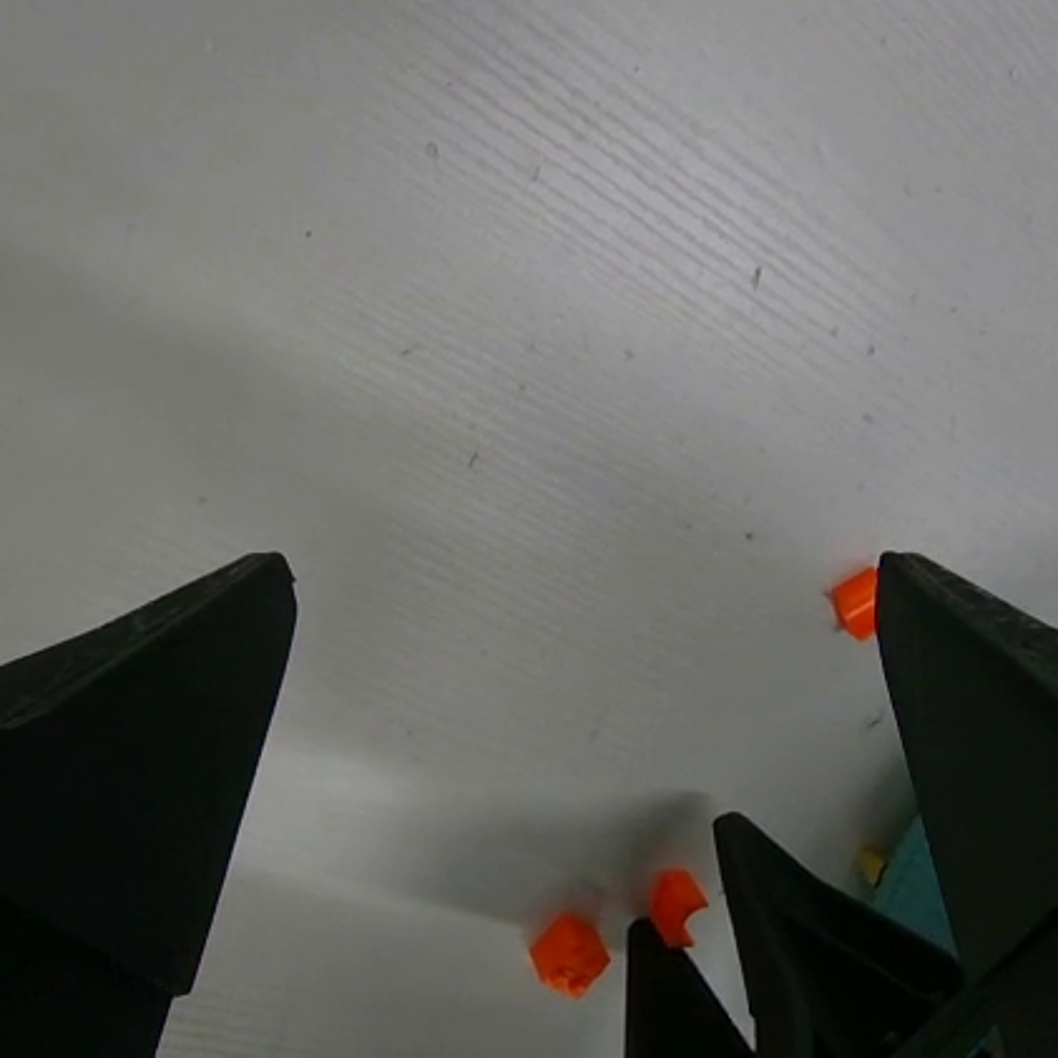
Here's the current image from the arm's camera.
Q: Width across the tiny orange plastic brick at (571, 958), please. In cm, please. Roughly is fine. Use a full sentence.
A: The breadth of the tiny orange plastic brick at (571, 958) is about 2 cm.
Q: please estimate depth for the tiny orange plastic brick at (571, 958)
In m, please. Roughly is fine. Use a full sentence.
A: The distance from the camera to the tiny orange plastic brick at (571, 958) is 0.29 m.
